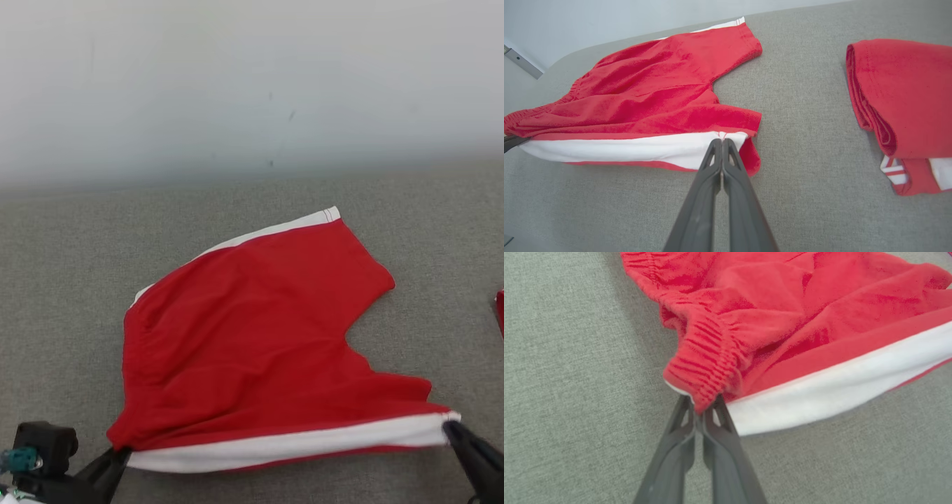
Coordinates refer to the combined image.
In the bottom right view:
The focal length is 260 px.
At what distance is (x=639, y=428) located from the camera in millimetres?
136

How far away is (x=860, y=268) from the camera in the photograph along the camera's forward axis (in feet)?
0.769

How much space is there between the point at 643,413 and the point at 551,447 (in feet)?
0.158

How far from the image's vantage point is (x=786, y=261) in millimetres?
204

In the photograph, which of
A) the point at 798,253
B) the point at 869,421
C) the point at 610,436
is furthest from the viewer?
the point at 798,253

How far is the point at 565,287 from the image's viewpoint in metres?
0.154

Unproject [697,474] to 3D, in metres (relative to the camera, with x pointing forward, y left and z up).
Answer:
(0.136, 0.017, -0.051)

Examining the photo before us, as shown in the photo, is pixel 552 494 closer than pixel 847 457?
Yes

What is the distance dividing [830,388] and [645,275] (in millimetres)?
117

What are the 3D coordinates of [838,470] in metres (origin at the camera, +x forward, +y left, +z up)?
(0.168, -0.066, -0.056)

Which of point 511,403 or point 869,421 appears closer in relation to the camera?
point 511,403

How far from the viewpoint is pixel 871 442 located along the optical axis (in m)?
0.182

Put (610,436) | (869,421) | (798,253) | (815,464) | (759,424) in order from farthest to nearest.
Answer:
(798,253)
(869,421)
(815,464)
(610,436)
(759,424)

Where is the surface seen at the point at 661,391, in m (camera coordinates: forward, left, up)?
(0.146, 0.039, -0.008)

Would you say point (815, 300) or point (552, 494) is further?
point (815, 300)

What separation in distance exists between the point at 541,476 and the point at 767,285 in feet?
0.543

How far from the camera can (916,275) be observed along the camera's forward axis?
0.759ft

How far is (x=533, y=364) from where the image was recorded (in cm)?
12.9

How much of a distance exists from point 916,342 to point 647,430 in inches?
5.47

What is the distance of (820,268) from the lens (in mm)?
220

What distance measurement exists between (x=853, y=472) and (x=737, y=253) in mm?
170

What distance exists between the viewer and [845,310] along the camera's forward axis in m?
0.195

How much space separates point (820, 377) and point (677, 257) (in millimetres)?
113
